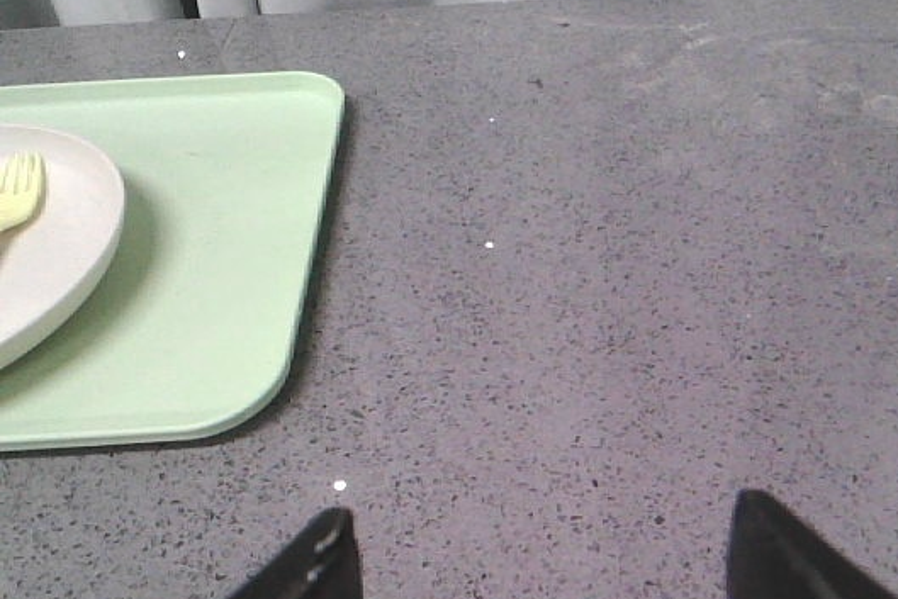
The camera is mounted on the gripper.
Laterally, the plate near 55,258 lies away from the gripper tips by 231 mm left.
With respect to the gripper tips, the lateral displacement of the fork near 24,170 is 269 mm left.
The separation between the fingertips and the tray near 175,352 measures 286 mm.
The axial distance from the jaws to the fork near 24,170 is 335 mm.
